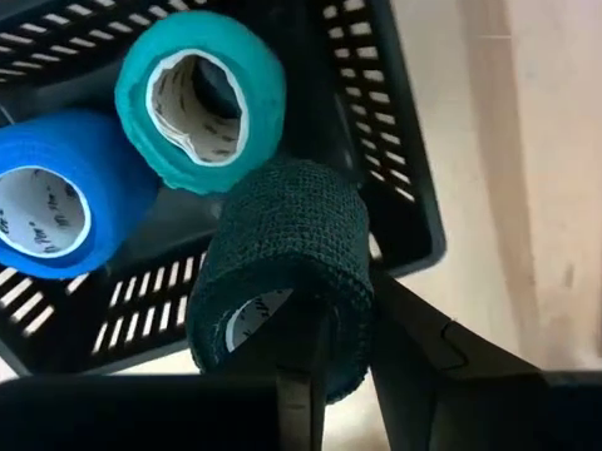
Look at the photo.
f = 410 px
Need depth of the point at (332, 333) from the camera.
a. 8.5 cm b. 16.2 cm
a
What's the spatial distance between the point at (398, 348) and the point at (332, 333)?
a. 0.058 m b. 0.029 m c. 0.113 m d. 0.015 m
d
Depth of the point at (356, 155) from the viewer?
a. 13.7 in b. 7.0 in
b
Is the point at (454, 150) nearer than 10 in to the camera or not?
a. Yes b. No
a
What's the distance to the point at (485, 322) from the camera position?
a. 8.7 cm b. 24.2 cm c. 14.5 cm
b
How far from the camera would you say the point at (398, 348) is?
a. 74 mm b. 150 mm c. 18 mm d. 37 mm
a
